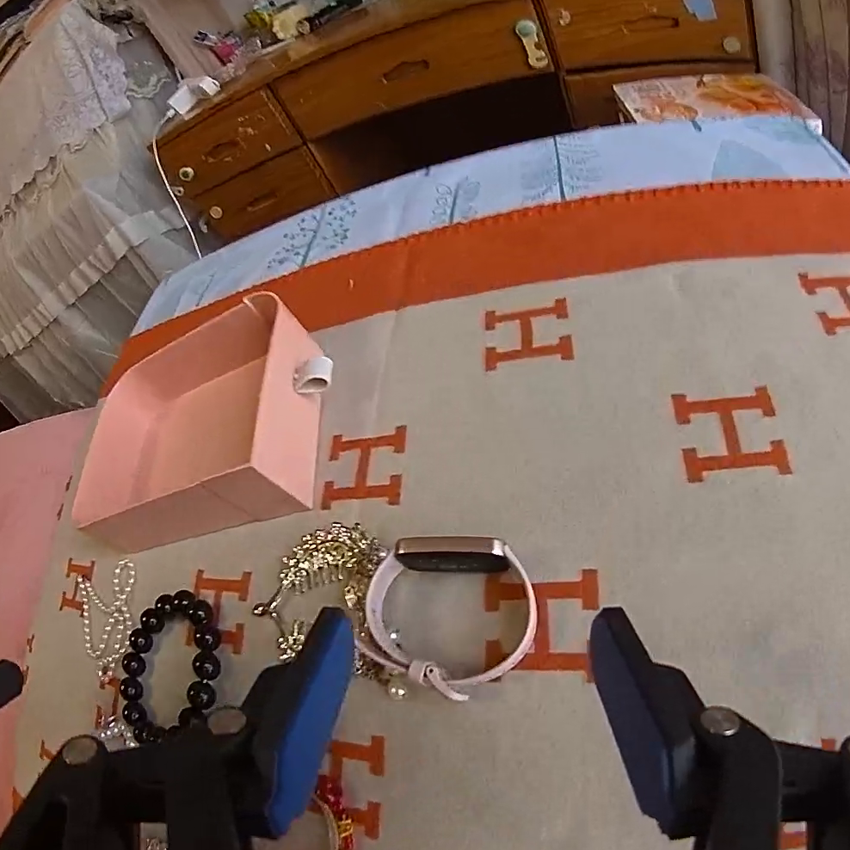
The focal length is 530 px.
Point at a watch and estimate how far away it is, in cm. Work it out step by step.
Location: (419, 554)
Edges: (417, 682), (487, 537)
Span in the image = sqrt((487 - 417)^2 + (682 - 537)^2) = 161 px
Actual span: about 6.0 cm
Distance = focal length * actual span / span in the image = 530 * 6.0 / 161 = 19.8 cm
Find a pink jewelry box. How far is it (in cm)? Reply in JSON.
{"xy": [204, 441], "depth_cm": 31.7}
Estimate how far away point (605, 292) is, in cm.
25.9
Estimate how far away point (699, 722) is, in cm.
7.2
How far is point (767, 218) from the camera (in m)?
0.25
